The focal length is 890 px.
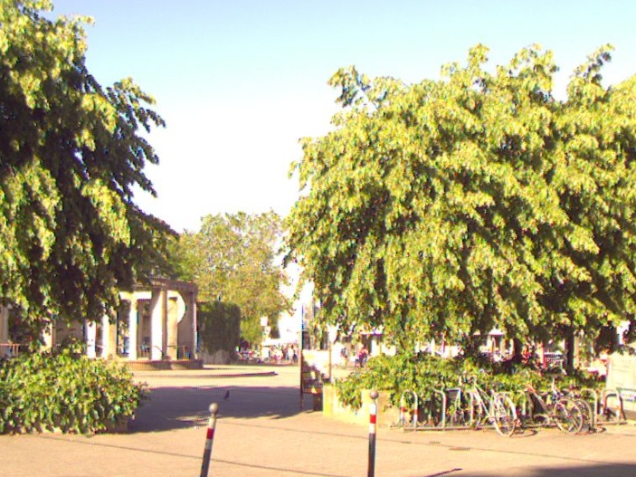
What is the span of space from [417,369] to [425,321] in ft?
2.93

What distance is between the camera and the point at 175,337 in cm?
3651

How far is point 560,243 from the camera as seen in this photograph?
57.3 feet

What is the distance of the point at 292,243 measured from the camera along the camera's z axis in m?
17.8

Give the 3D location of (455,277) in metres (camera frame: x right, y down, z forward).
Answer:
(2.29, 0.66, 15.23)

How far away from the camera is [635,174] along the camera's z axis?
18.2 meters

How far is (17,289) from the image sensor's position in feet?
43.8

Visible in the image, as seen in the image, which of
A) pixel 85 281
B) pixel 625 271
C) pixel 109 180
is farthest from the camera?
pixel 625 271

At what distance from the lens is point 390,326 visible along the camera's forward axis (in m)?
16.7

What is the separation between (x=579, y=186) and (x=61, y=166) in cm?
951

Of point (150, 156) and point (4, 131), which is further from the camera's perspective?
point (150, 156)

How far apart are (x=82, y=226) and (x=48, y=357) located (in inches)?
83.9

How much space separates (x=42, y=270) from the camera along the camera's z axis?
1355 centimetres

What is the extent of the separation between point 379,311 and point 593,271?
4.91 meters

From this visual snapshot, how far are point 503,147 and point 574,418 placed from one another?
5133mm

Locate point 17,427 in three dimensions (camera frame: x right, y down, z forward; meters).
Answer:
(-4.70, 2.83, 13.44)

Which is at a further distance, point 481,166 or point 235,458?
point 481,166

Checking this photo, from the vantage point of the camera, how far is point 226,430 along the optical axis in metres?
13.8

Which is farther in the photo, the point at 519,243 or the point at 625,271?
the point at 625,271

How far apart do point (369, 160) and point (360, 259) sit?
1.73 meters

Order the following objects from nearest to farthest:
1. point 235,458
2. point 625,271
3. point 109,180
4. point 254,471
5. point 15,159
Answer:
point 254,471 → point 235,458 → point 15,159 → point 109,180 → point 625,271

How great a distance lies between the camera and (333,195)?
16.4 metres

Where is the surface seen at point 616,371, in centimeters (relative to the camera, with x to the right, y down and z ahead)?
(593, 258, 1813)
